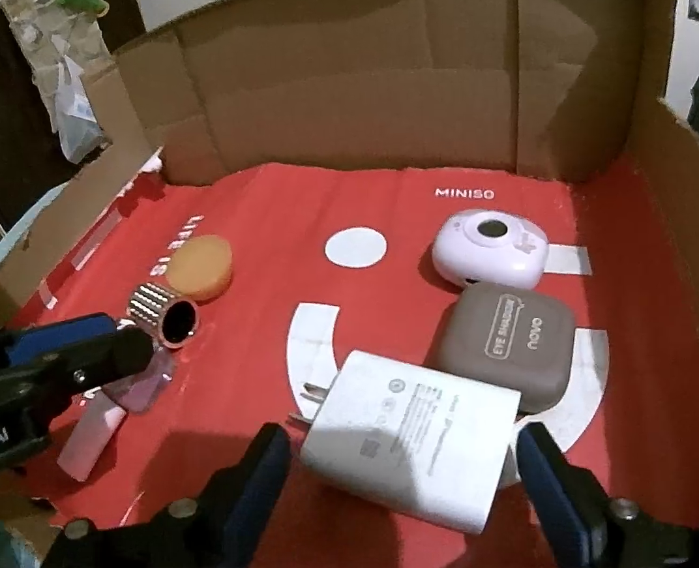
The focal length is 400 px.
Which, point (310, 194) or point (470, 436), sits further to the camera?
point (310, 194)

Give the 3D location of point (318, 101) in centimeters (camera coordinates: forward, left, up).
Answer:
(23.4, 2.2, 11.6)

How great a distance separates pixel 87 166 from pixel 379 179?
0.213 metres

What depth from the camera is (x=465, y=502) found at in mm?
90

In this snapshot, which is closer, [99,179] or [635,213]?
[635,213]

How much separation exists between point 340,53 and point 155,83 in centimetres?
14.6

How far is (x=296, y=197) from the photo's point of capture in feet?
0.816

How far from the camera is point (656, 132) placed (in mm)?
141

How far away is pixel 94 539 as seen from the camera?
0.059m

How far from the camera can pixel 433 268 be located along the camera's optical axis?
0.189 meters

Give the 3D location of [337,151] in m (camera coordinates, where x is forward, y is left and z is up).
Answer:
(0.258, 0.010, 0.089)

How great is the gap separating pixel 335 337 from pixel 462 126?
14.7 centimetres

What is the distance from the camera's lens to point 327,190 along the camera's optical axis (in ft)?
0.823

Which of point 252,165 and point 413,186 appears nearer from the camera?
point 413,186

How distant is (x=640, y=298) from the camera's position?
0.138 meters

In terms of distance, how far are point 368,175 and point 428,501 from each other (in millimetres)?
207

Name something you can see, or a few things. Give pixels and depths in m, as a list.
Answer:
- white charger (411, 441): 0.106 m

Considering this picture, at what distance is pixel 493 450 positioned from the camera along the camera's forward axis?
0.098 m
